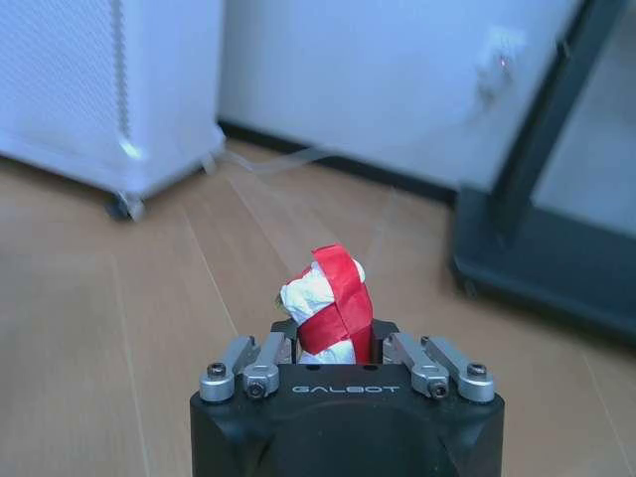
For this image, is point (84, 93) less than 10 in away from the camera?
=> No.
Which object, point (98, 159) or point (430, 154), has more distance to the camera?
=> point (430, 154)
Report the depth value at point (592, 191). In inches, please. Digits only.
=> 34.6
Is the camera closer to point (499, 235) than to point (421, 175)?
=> Yes.
